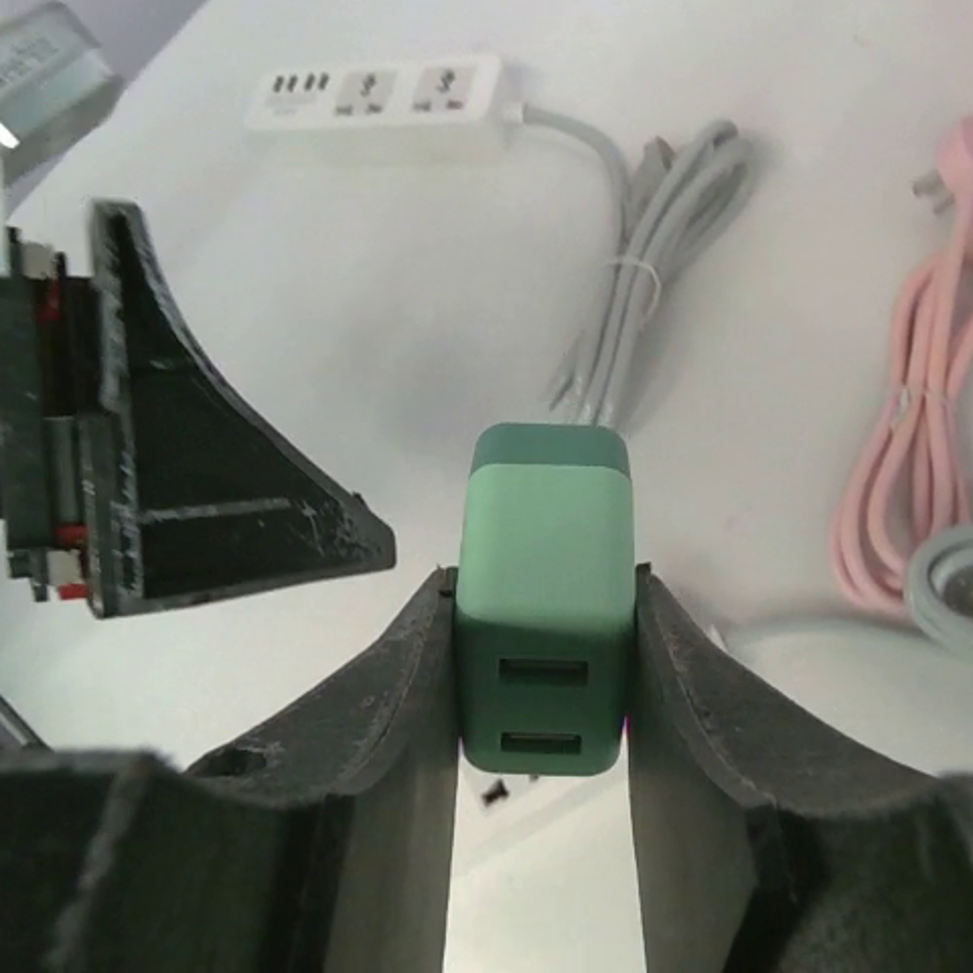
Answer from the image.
Query: Which is the smaller object in reality, the green plug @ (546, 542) or the white power strip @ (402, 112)?
[a] the white power strip [b] the green plug
Result: b
Query: The white power strip is where the green plug needs to go. Does it have to move closer to the camera or farther from the camera?
[a] farther [b] closer
Result: a
Query: As seen in the frame, should the green plug be carried up or down to reach the white power strip?
[a] down [b] up
Result: b
